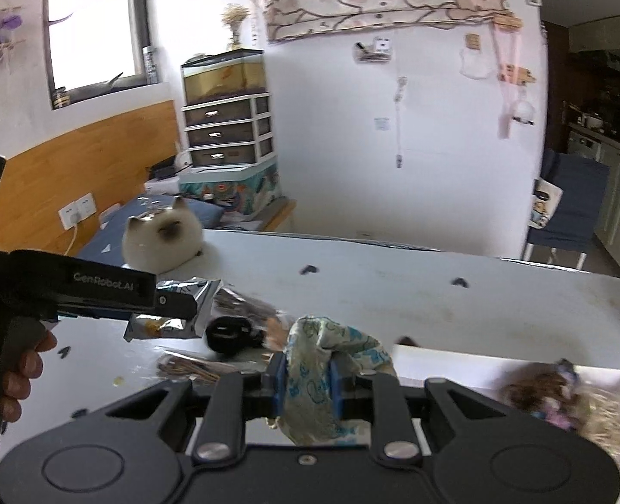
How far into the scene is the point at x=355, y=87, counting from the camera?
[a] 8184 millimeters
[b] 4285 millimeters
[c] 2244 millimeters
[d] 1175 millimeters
[d]
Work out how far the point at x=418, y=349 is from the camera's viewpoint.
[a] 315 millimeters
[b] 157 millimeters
[a]
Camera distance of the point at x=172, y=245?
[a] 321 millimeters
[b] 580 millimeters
[b]
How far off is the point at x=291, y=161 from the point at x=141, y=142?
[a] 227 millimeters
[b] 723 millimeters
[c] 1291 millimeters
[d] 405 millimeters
[b]
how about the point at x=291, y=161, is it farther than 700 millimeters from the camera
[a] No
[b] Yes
[b]
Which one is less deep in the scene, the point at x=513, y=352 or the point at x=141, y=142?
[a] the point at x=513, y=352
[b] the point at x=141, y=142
[a]
